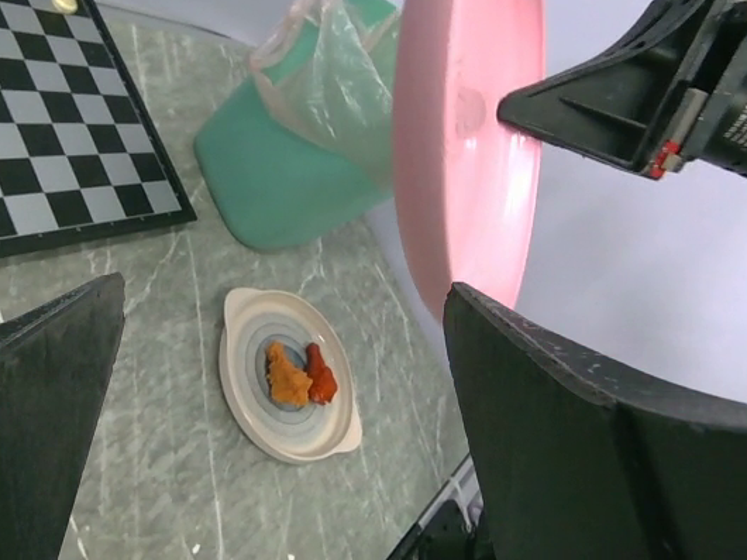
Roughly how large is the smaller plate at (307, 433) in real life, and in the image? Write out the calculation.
True size: about 18.3 cm
Opposite edges: (264, 291), (307, 461)
Apparent size = sqrt((307 - 264)^2 + (461 - 291)^2) = 175 px
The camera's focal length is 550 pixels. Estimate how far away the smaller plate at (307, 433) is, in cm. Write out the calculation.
Depth = focal length * true size / apparent size = 550 * 18.3 / 175 = 57.5 cm
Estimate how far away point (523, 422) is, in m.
0.095
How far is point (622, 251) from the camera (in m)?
0.740
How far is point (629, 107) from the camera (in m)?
0.304
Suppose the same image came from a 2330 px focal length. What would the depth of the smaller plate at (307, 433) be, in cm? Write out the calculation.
Depth = focal length * true size / apparent size = 2330 * 18.3 / 175 = 243.7 cm
